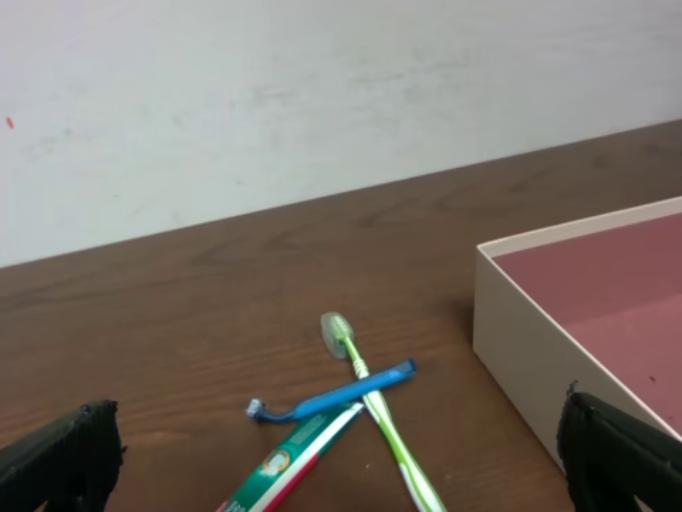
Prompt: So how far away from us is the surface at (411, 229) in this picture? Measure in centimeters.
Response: 52.9

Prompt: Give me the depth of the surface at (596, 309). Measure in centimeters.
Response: 36.3

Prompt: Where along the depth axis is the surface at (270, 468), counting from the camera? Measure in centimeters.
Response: 27.1

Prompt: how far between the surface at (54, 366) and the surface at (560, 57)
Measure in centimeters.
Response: 70.0

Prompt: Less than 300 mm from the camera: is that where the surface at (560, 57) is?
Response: no

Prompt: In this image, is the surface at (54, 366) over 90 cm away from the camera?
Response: no

